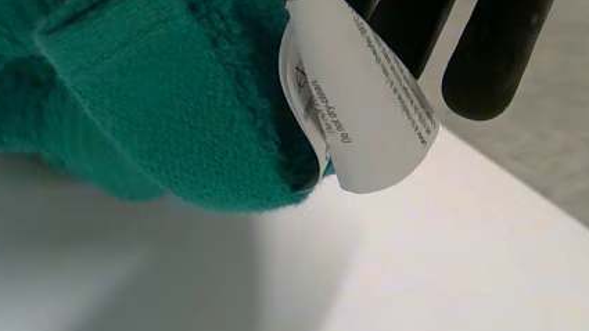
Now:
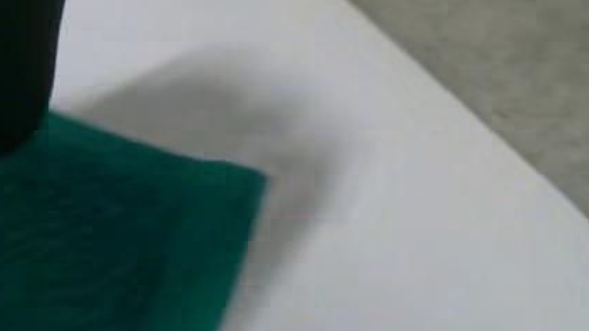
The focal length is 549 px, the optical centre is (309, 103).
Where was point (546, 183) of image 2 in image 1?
[558, 209]
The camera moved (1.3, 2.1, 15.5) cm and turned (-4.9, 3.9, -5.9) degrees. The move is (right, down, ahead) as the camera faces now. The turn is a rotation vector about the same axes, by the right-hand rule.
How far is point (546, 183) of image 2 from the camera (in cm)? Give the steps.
Match in image 1: (558, 209)
Lens distortion: small
Corrected for the turn = (558, 209) rotated by (4.9, -3.9, 5.9) degrees = (502, 181)
Parallax in x = 502 − 546 = -44 px
Pixels from centre = 502 − 309 = 193 px
Depth = (focal length × move right − pixels from centre × move ahead) / parallax = (549 × 1.3 − 193 × 15.5) / (-44) = (713.7 − 2991.5) / (-44) = -2277.8 / (-44) = 51.8 cm
